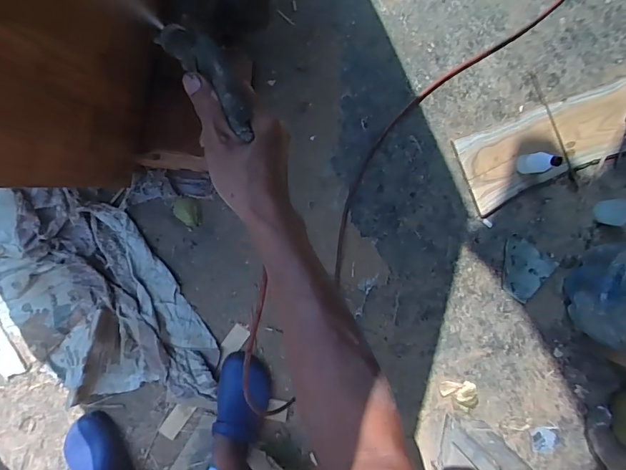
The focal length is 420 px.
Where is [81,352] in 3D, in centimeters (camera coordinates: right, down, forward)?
(-51.5, 26.0, 92.3)

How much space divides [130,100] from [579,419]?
122.7 cm

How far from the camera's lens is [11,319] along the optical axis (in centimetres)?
90.8

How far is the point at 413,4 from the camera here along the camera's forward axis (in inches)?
34.34

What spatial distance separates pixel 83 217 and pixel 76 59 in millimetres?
434

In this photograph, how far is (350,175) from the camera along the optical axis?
2.952ft

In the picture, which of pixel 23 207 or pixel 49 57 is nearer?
pixel 49 57

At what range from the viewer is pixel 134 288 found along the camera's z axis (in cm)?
94.1

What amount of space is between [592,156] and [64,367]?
1.311m

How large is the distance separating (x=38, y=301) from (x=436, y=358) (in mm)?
888

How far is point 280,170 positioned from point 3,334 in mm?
880

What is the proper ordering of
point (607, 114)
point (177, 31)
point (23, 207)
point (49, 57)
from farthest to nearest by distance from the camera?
point (607, 114) → point (23, 207) → point (49, 57) → point (177, 31)

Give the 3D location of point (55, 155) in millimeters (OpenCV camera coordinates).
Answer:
(-335, -103, 539)

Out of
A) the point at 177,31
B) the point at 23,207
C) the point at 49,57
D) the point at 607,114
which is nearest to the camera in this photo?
the point at 177,31

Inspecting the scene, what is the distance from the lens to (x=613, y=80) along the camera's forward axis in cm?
97.9

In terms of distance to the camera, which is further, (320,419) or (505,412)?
(505,412)

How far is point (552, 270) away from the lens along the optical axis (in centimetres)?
96.4

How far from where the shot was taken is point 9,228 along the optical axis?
0.886m

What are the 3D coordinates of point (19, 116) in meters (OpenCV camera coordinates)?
(-0.319, -0.129, 0.451)

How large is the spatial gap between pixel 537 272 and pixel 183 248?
82.4 centimetres

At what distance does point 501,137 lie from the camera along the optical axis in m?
0.930

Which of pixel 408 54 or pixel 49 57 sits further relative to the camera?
pixel 408 54

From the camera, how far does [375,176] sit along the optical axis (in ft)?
2.930
